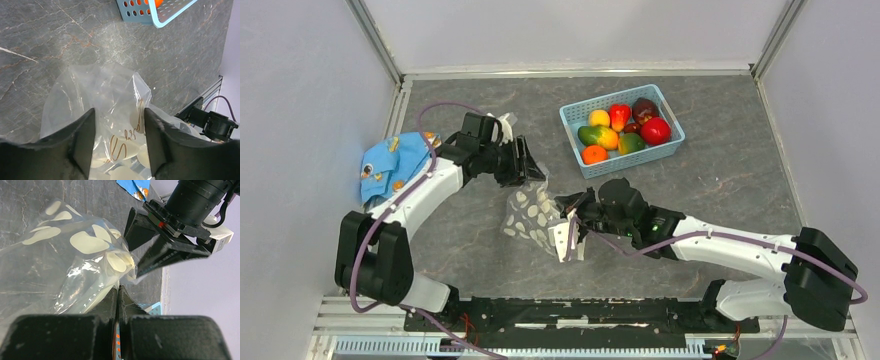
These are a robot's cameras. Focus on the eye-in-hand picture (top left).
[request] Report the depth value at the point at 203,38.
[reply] Estimated at 0.474 m.
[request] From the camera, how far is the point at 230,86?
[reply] I'd estimate 0.702 m.
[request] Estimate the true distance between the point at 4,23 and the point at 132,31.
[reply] They're about 0.198 m apart.
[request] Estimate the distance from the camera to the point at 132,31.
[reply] That's 0.284 m.
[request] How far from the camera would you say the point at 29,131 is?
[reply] The depth is 0.218 m.
